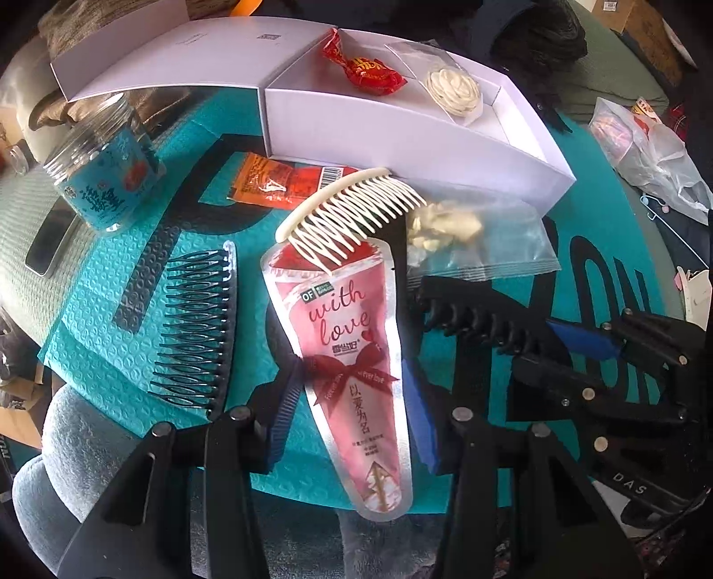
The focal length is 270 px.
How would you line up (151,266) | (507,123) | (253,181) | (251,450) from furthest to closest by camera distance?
1. (507,123)
2. (253,181)
3. (151,266)
4. (251,450)

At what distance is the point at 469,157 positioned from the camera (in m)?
0.153

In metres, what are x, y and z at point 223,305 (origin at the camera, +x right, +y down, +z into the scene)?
(-0.065, 0.009, 0.129)

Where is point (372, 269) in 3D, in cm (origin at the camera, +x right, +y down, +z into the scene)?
(1.0, -0.9, 13.8)

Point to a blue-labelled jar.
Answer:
(106, 177)

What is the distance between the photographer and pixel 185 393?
108mm

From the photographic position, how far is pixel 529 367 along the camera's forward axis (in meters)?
0.118

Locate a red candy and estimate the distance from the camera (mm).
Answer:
(366, 71), 206 mm

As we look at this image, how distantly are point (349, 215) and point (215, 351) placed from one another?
0.100m

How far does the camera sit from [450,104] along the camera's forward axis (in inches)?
8.82

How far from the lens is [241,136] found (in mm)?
191

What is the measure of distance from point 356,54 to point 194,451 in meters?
0.396

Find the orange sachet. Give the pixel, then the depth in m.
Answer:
(272, 180), 0.163 m

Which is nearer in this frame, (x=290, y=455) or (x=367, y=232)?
(x=290, y=455)

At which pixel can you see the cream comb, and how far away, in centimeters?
(343, 218), 14.6 centimeters

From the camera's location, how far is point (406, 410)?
114 mm

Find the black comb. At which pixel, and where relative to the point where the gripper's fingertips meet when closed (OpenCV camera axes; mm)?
(200, 329), offset (-76, -13, -7)

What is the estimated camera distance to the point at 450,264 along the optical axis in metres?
0.148

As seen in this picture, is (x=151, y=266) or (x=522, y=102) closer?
(x=151, y=266)

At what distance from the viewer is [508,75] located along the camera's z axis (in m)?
0.247

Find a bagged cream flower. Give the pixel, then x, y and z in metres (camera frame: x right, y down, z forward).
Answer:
(452, 87), at (0.107, -0.211, 0.220)

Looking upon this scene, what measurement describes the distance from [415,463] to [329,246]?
0.384 ft

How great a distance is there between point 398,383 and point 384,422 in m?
0.019
